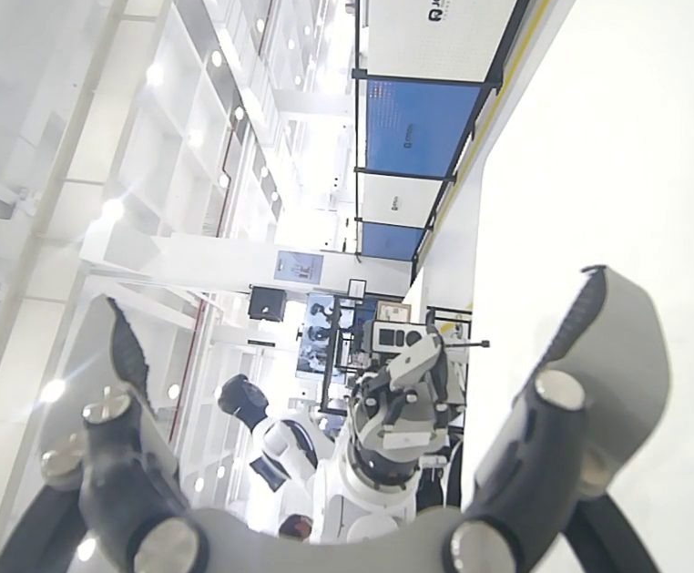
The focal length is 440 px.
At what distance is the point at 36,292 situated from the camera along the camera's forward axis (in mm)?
5445

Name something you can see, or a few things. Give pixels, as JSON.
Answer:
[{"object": "zip tie", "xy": [472, 342]}]

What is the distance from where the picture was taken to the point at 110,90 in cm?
601.3

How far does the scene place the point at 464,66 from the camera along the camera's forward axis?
284.6 cm

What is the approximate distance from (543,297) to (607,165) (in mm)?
150

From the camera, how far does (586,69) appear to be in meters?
0.408

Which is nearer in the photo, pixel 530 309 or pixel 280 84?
pixel 530 309

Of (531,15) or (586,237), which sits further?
(531,15)

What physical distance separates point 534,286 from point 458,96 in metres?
3.056

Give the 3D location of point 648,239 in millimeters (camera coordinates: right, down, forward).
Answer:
(207, -32, 284)

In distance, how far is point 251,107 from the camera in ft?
21.445

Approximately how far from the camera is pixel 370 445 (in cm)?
34.6

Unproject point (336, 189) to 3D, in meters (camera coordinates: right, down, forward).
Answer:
(-0.122, -1.436, 6.048)

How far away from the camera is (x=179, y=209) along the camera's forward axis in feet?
21.948

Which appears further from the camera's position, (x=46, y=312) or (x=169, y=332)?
(x=169, y=332)

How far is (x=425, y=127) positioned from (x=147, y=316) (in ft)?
16.195

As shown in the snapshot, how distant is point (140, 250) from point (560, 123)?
6.470 m

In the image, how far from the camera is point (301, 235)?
6078 millimetres
